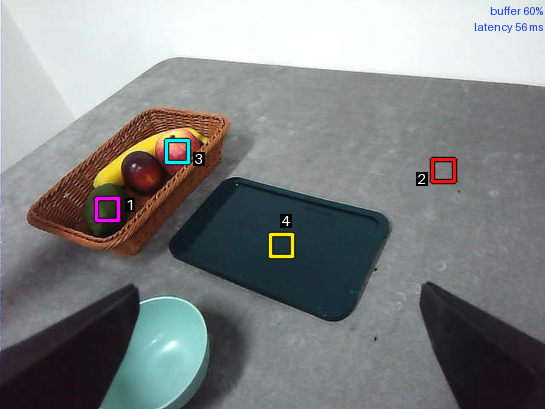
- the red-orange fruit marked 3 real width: 65 millimeters
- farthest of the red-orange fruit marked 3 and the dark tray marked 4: the red-orange fruit
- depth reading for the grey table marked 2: 541 millimeters
